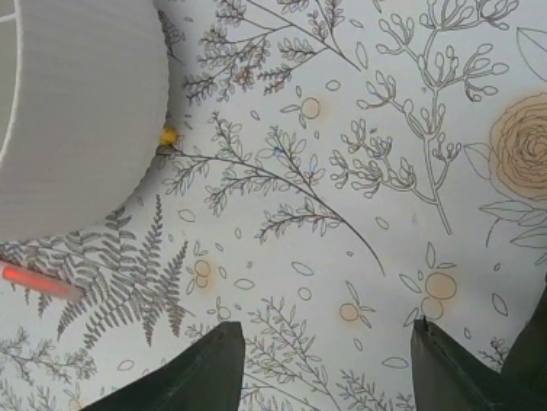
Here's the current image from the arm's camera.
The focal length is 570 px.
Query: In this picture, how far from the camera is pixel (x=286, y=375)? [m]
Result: 0.260 metres
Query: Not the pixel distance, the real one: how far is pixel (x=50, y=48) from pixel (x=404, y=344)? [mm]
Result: 174 millimetres
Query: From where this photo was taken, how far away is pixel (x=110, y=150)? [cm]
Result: 24.7 centimetres
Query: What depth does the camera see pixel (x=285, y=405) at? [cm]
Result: 26.1 centimetres
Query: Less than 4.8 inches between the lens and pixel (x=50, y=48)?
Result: no
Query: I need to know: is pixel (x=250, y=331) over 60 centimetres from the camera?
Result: no
